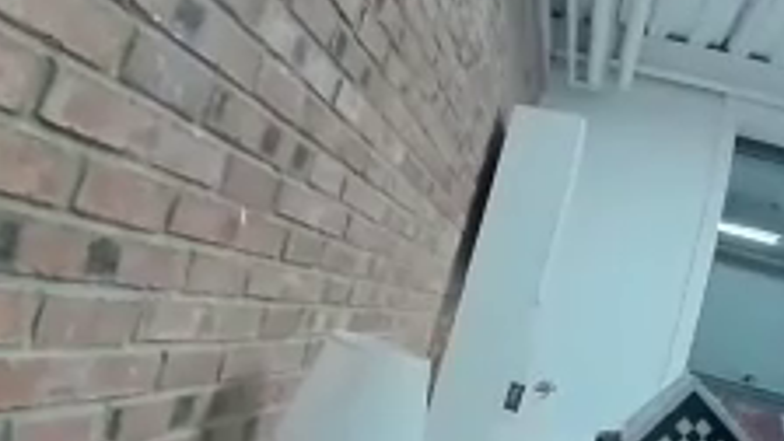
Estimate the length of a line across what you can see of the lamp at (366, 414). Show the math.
True span ≈ 18.5 cm
Edges: (290, 409), (426, 419)
Apparent span = √((426 - 290)² + (419 - 409)²) = 136 px
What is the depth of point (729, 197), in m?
3.089
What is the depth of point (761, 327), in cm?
288.0
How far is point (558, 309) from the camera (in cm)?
269.8
